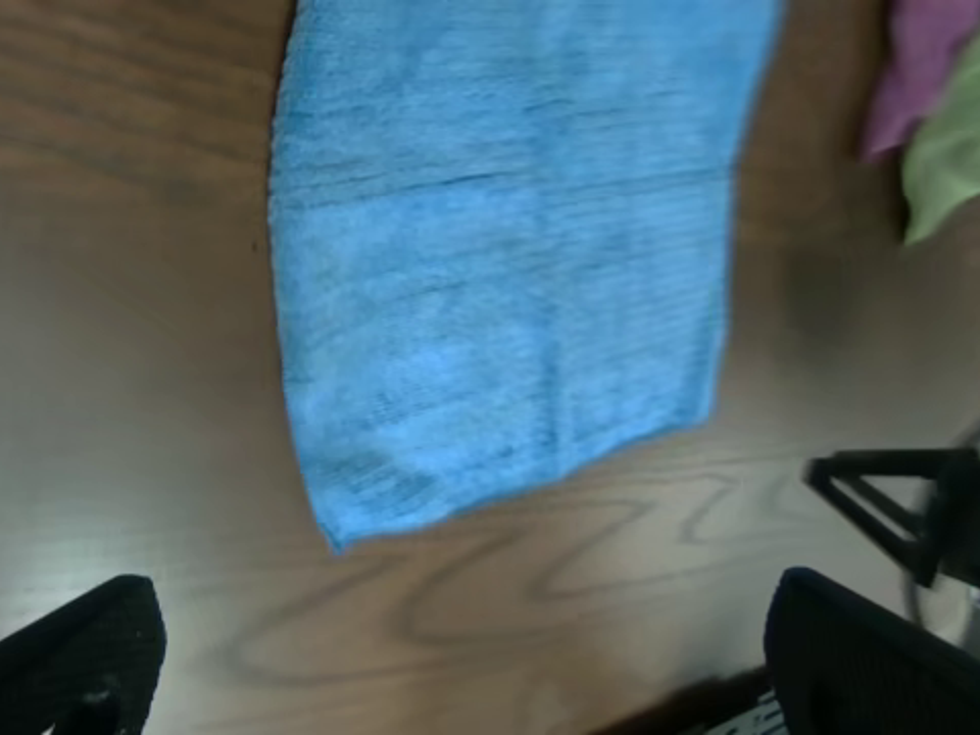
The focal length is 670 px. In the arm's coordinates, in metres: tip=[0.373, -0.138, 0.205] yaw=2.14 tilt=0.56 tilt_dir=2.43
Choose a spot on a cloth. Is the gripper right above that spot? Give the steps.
Cloth: pixel (509, 131)
Spot straight below the gripper: (176, 313)
Error right in the image ≈ 0.162 m
Error up in the image ≈ 0.075 m
Image right, in the arm's axes = (cos(yaw), sin(yaw)) = (cos(2.14), sin(2.14)) = (-0.539, 0.842)
Image up, in the arm's axes = (-sin(yaw), cos(yaw)) = (-0.842, -0.539)
Move = error right × image right + error up × image up = 0.162 × (-0.539, 0.842) + 0.075 × (-0.842, -0.539) = (-0.150, 0.096) m
Target = tip + move = (0.373, -0.138) + (-0.150, 0.096) = (0.223, -0.042) m
Distance to move = √((-0.150)² + 0.096²) = 0.178 m
Lined up (within 0.02 m)? 0.178 ≥ 0.02, so no
